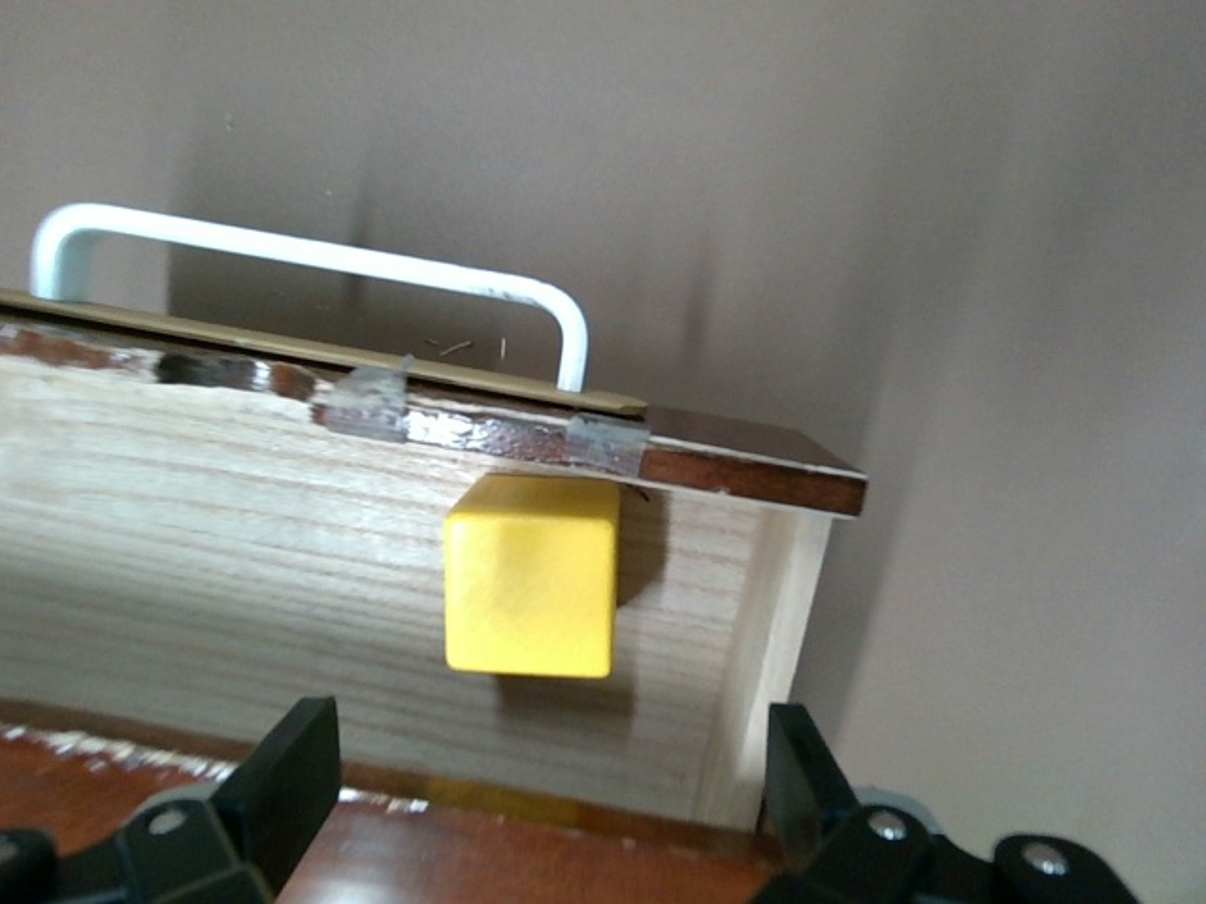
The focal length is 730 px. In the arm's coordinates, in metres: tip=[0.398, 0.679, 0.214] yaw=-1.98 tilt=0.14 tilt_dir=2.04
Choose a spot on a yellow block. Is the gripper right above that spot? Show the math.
Yellow block: at (532, 573)
Going straight down, the gripper lands at: (584, 621)
Error right in the picture ≈ -0.015 m
Error up in the picture ≈ 0.015 m
Picture right, in the arm's axes = (cos(yaw), sin(yaw)) = (cos(-1.98), sin(-1.98)) = (-0.398, -0.917)
Picture up, in the arm's axes = (-sin(yaw), cos(yaw)) = (0.917, -0.398)
Move = error right * picture right + error up * picture up = -0.015 * (-0.398, -0.917) + 0.015 * (0.917, -0.398) = (0.020, 0.008) m
New position = tip + move = (0.398, 0.679) + (0.020, 0.008) = (0.418, 0.687) m
Length of the move = sqrt(0.020^2 + 0.008^2) = 0.022 m
Lined up (within 0.02 m)? 0.022 >= 0.02, so no
